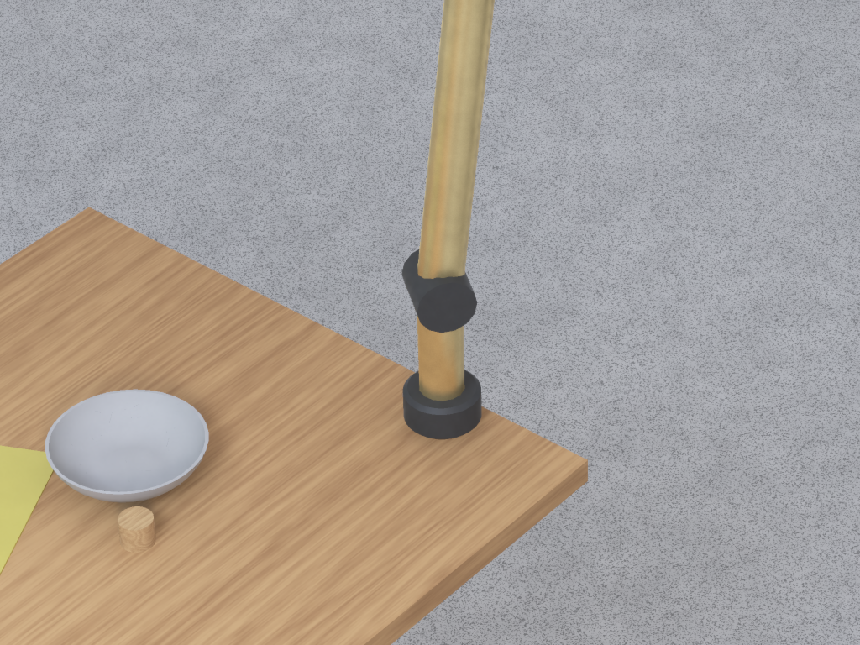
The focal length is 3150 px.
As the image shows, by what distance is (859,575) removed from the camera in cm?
358.4

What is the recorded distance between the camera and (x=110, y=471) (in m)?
2.718

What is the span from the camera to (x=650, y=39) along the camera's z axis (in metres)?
4.487

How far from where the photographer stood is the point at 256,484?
2.706 meters

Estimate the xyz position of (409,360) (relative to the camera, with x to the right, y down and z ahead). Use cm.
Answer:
(-2.6, 4.7, 391.5)

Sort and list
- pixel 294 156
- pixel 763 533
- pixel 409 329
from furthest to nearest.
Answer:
pixel 294 156
pixel 409 329
pixel 763 533

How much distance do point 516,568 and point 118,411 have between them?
94.9 centimetres

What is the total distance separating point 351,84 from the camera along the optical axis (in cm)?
441.2

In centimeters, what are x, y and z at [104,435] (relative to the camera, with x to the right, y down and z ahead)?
(-28.4, 9.9, 275.0)

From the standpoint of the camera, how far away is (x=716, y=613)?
3540 mm

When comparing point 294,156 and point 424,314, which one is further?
point 294,156

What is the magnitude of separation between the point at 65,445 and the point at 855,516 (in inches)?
49.06

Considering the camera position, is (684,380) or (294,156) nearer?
(684,380)

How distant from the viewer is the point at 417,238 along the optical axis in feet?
13.515

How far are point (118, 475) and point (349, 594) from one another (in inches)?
9.93

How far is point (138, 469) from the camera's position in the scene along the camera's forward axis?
2720 millimetres

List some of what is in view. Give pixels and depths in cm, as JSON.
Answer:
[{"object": "cylinder", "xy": [136, 529], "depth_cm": 262.6}]

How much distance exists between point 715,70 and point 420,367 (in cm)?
178.4
